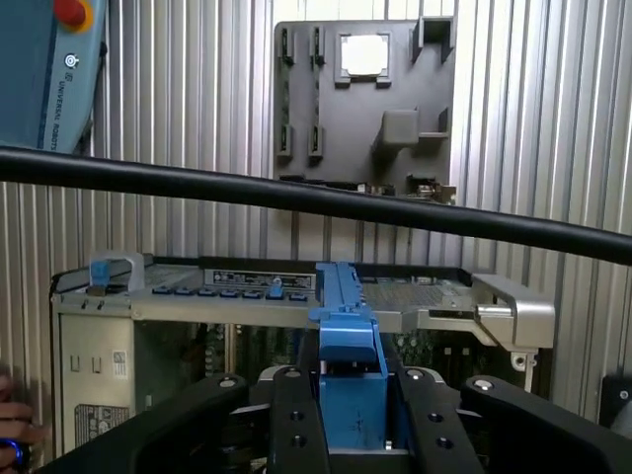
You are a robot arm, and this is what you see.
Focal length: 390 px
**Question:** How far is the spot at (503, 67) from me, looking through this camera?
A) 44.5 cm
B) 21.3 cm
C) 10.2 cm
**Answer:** A

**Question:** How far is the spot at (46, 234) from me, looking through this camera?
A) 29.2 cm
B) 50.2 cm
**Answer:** B

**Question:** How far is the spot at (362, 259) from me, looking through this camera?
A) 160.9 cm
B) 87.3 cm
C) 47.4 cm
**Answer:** C

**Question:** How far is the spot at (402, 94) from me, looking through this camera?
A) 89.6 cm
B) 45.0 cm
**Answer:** B

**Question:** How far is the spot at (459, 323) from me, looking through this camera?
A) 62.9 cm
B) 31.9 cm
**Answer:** B

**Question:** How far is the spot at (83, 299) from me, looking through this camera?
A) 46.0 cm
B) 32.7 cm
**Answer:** B

